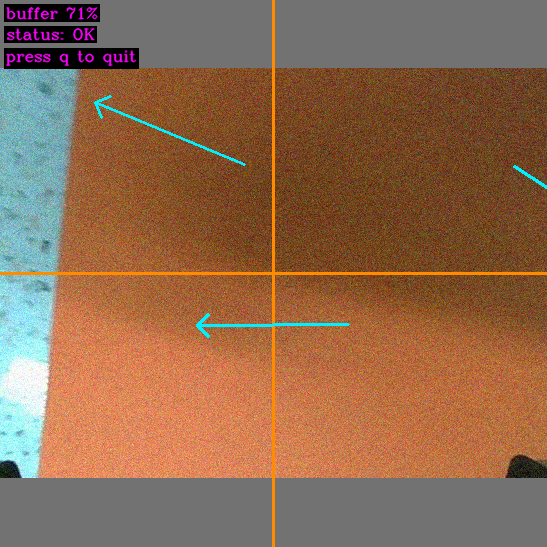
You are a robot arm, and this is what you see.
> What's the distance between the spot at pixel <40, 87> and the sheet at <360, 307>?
Roughly 10.5 centimeters in a straight line.
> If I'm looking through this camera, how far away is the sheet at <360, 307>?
It's about 14.0 centimeters away.
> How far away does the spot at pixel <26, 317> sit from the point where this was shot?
Around 14.6 centimeters.
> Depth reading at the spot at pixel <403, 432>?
Close to 14.5 centimeters.
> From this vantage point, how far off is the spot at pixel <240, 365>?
Its depth is about 14.5 centimeters.
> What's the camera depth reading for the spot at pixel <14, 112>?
Somewhere near 13.7 centimeters.
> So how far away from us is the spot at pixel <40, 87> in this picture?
It's 13.6 centimeters away.
